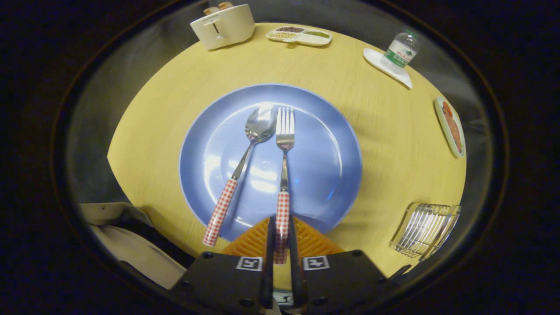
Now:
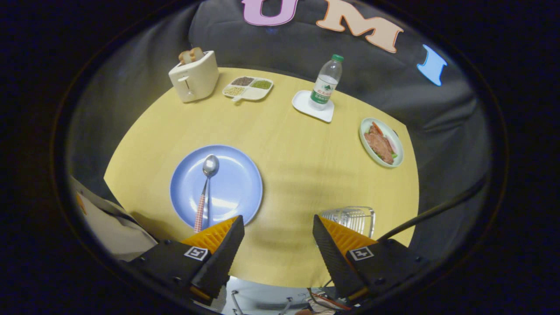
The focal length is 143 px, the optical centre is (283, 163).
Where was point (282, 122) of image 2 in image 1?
[360, 73]
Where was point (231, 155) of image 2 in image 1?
[297, 102]
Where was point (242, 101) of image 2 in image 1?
[296, 44]
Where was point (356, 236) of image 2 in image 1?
on the gripper
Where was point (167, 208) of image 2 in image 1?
[179, 196]
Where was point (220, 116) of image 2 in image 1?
[267, 58]
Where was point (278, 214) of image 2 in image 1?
[366, 209]
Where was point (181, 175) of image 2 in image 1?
[201, 141]
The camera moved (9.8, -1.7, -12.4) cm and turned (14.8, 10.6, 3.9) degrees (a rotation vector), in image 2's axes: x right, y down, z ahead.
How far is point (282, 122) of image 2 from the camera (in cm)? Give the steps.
In image 1: (360, 73)
Lens distortion: too large to triangulate
Estimated depth ≈ 38.5 cm
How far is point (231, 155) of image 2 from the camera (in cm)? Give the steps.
In image 1: (297, 102)
Lens distortion: too large to triangulate
Estimated depth ≈ 30.6 cm
